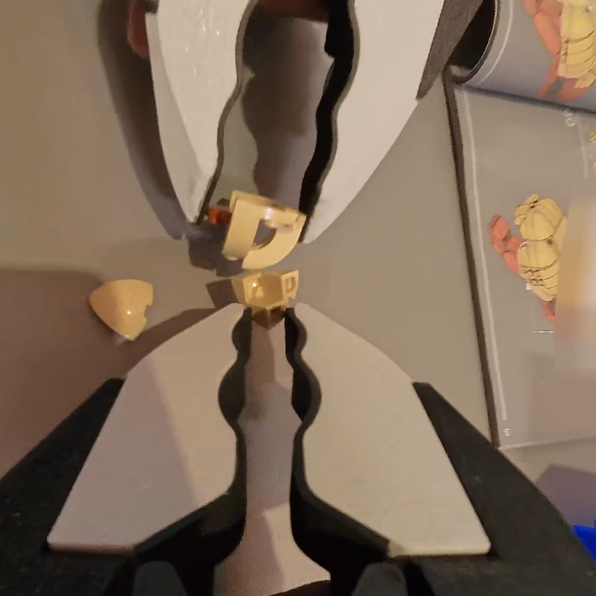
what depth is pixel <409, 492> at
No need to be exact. It's roughly 7 cm from the lens.
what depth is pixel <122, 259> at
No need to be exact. It's roughly 16 cm from the lens.
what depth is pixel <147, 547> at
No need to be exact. It's roughly 6 cm from the lens.
